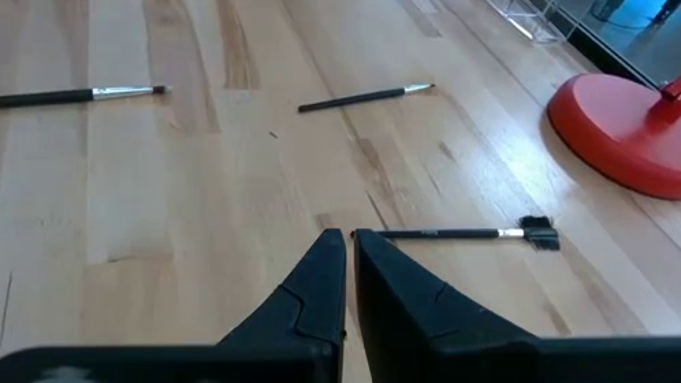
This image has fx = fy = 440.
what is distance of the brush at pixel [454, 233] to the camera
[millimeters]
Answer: 301 mm
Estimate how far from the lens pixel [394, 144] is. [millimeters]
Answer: 349 mm
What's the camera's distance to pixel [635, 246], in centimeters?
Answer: 34 cm
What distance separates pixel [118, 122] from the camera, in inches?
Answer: 11 in
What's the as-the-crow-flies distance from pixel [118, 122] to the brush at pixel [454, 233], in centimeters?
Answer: 24 cm
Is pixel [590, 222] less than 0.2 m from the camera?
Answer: no
